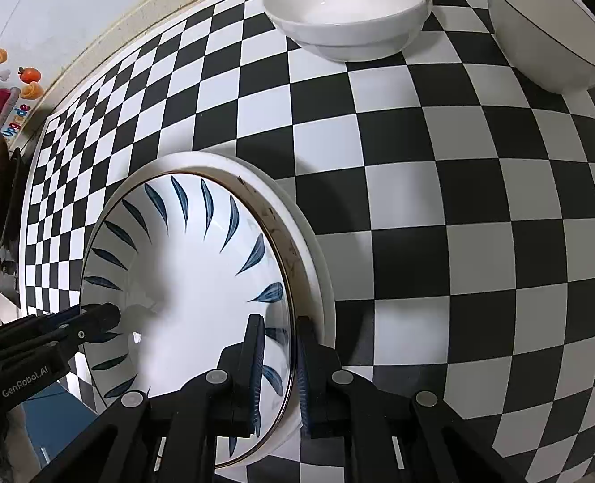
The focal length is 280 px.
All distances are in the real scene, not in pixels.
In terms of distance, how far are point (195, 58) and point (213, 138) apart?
11.4 centimetres

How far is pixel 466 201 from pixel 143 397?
16.9 centimetres

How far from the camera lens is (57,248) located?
271 mm

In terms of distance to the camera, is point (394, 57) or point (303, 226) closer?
point (303, 226)

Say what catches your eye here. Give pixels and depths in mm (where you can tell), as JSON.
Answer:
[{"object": "plain white bowl", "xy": [346, 7]}, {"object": "blue-leaf plate", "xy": [189, 288], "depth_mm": 156}, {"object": "dark-rimmed white bowl", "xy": [548, 34]}, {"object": "white plate", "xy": [315, 262], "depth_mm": 116}]

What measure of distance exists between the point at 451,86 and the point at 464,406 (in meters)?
0.196

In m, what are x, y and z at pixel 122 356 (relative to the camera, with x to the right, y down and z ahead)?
(-0.128, 0.085, 0.160)

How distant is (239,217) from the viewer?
0.446ft

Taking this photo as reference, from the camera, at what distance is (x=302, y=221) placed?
0.405 ft

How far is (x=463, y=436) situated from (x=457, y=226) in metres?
0.112

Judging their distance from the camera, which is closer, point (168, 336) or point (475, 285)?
point (475, 285)

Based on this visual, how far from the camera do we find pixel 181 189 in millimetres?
144

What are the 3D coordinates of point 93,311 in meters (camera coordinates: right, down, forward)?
(-0.135, 0.046, 0.142)

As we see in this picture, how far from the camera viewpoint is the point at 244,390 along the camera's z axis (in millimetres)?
70

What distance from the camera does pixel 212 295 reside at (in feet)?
0.493

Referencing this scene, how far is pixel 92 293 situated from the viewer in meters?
0.162

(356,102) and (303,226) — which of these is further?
(356,102)

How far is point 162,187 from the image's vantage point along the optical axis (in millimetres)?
148
